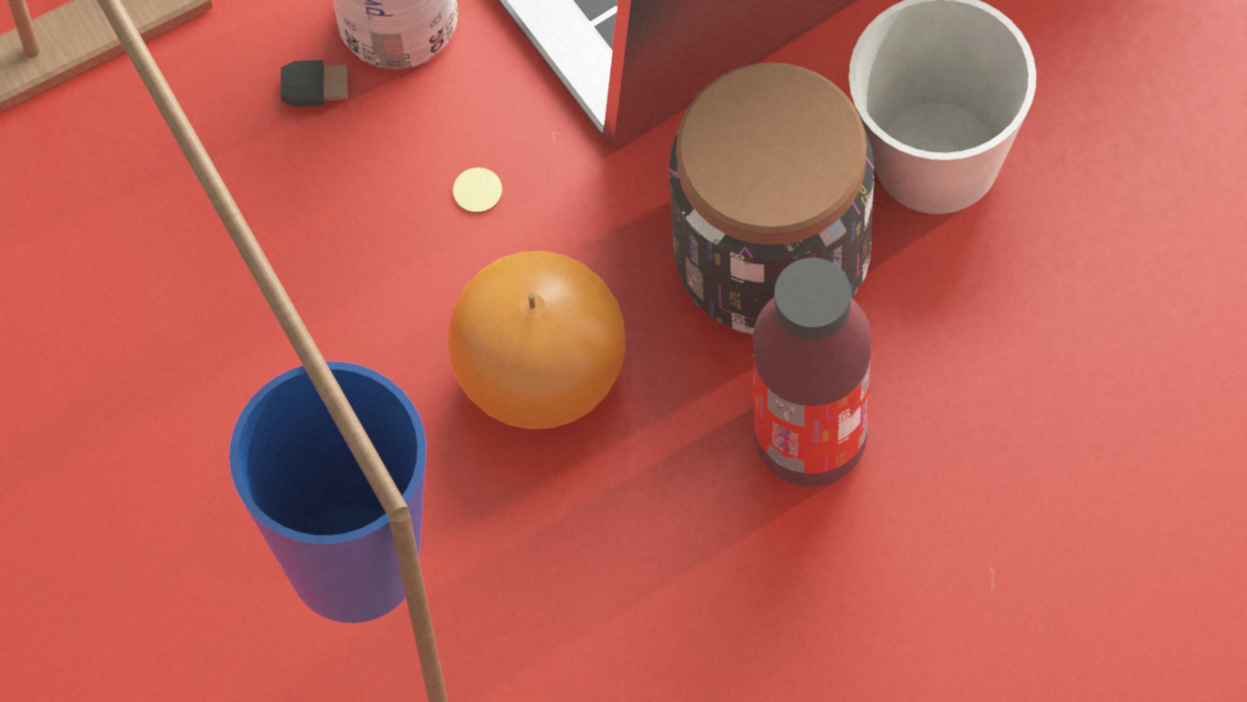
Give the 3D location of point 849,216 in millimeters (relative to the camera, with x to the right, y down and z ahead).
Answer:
(93, -55, 1864)

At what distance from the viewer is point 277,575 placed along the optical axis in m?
1.90

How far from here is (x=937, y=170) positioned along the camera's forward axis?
1899 millimetres

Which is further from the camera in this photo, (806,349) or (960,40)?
(960,40)

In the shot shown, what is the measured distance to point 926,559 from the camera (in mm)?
1893

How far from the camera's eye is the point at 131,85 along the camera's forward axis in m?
2.00

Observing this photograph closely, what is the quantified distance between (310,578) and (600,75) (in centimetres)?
45.1

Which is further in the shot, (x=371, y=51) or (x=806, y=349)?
(x=371, y=51)

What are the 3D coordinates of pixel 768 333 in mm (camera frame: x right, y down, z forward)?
(58, -7, 1811)

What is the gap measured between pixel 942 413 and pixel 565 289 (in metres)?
0.17

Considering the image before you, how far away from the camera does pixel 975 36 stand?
6.328ft

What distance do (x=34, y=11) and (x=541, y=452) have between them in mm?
313

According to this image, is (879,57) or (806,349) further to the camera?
(879,57)

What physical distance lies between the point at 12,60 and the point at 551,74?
23.6 centimetres

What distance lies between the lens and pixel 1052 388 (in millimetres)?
1923

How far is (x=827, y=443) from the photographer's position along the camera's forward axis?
1.87 meters

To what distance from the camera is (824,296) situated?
178.5 cm

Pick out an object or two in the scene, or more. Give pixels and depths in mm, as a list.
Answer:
- plug (313, 83): 1983 mm
